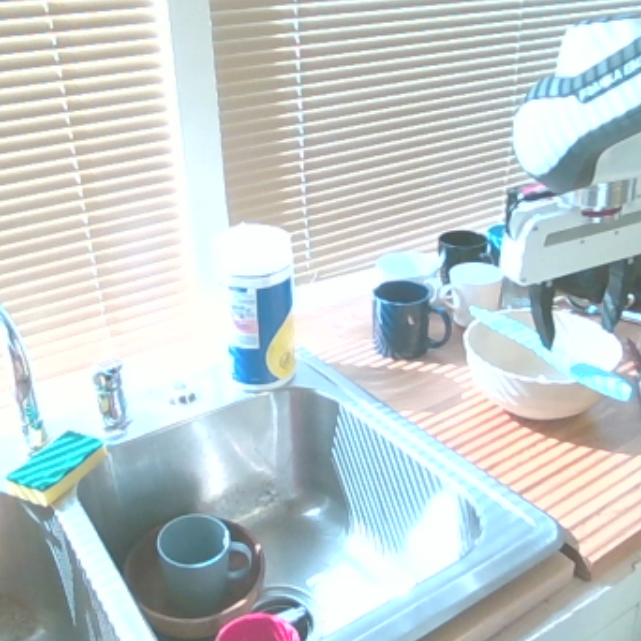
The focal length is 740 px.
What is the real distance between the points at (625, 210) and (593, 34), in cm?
19.6
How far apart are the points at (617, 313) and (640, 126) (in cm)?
36.6
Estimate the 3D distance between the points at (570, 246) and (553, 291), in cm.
5.4
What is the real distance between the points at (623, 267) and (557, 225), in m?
0.120
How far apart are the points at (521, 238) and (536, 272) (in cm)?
4.6
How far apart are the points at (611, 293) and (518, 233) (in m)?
0.172
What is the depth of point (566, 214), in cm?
75.2
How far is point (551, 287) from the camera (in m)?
0.793
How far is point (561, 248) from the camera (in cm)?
76.7
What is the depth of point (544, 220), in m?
0.746
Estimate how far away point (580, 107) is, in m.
0.572
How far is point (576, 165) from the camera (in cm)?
59.7
